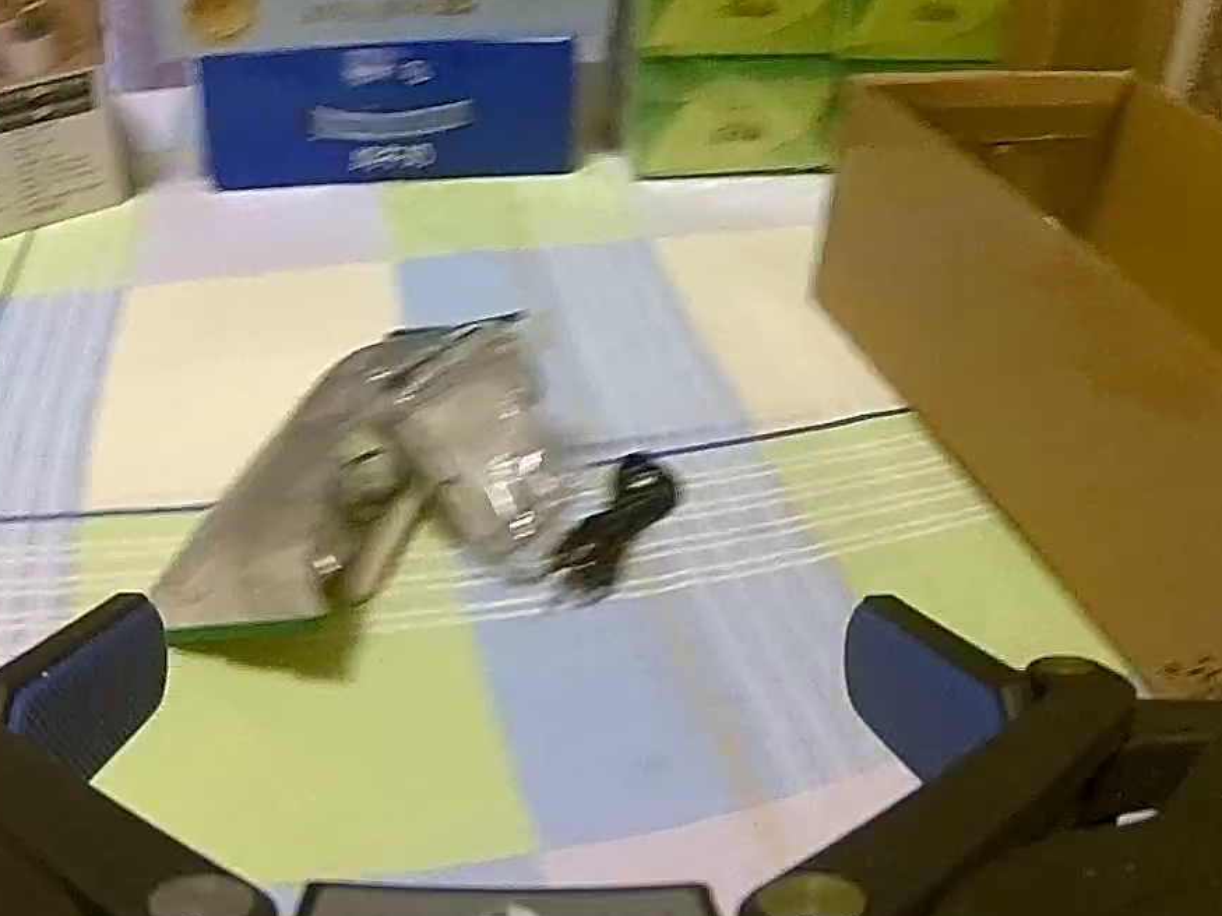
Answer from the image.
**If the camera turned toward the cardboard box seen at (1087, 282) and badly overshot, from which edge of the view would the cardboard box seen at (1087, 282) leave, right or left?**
left

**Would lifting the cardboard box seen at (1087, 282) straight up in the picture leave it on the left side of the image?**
no

